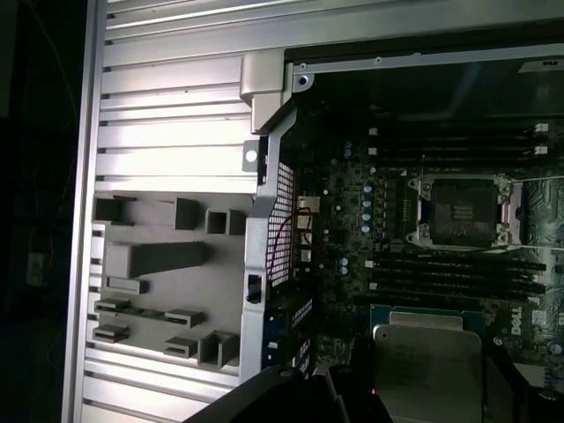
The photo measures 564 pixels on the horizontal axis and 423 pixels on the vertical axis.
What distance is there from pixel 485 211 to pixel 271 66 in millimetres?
213

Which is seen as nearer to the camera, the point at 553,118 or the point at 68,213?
the point at 553,118

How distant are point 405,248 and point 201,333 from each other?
232 millimetres

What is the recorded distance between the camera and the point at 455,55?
0.617ft

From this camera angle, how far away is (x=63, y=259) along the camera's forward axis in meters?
1.507

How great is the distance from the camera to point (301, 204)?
315 millimetres

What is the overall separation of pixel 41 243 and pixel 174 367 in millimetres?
1484

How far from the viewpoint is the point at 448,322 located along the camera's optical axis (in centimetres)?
15.8

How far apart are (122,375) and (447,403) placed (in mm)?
389

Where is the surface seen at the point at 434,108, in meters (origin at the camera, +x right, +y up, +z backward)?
(0.126, 0.089, -0.283)

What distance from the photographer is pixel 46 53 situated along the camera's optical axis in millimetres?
1546

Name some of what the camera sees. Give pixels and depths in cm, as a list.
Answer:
- cpu (427, 371): 14.8 cm

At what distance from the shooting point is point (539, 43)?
17.7 centimetres

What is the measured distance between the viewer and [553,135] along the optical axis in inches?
10.96

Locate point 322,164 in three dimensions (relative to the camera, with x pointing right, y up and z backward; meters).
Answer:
(0.040, 0.052, -0.335)

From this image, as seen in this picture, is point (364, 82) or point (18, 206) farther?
point (18, 206)

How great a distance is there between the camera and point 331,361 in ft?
1.081

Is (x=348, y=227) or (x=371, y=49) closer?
(x=371, y=49)
